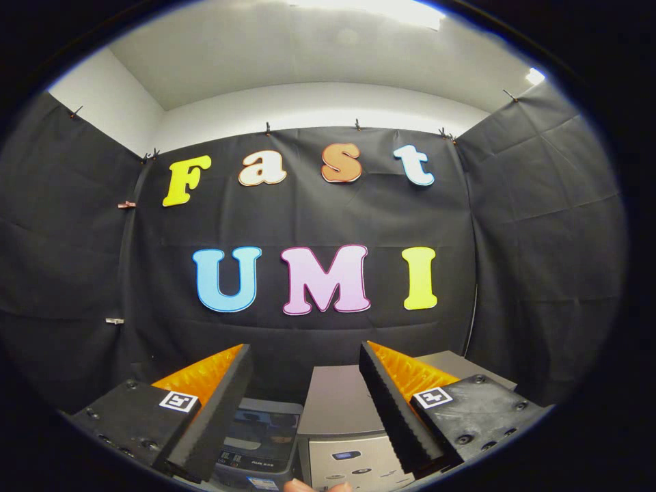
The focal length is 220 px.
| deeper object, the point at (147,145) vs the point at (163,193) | the point at (147,145) |
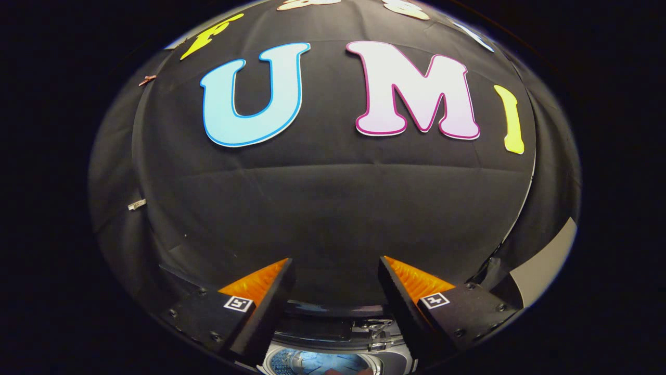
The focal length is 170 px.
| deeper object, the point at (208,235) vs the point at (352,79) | the point at (208,235) |
